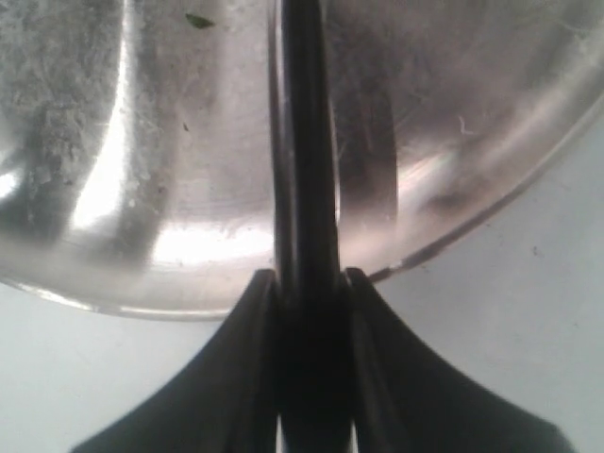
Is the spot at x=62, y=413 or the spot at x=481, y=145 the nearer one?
the spot at x=481, y=145
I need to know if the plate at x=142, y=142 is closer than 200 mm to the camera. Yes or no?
yes
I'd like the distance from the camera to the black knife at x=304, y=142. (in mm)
100 mm
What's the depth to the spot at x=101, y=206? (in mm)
145 mm
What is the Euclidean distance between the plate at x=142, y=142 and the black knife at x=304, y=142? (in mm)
62 mm
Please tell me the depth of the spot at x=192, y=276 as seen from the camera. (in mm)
147 mm
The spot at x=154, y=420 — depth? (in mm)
62 mm
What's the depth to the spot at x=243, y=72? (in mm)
130 mm
